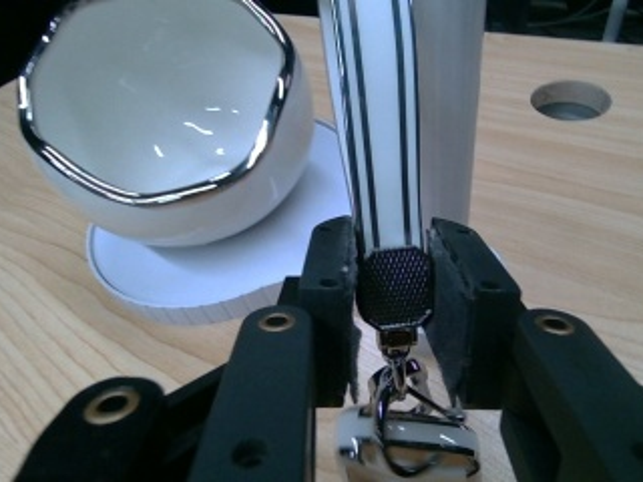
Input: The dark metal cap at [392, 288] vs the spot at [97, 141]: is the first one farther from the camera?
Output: No.
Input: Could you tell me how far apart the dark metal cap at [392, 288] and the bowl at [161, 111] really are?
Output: 8.2 inches.
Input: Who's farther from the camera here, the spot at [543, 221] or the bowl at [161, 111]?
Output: The bowl at [161, 111].
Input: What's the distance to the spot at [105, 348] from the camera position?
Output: 8.9 inches.
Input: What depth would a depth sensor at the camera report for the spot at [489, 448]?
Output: 6.1 inches.
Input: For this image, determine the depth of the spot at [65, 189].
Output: 7.7 inches.
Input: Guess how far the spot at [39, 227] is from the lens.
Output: 12.2 inches.
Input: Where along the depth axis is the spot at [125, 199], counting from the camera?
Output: 7.3 inches.
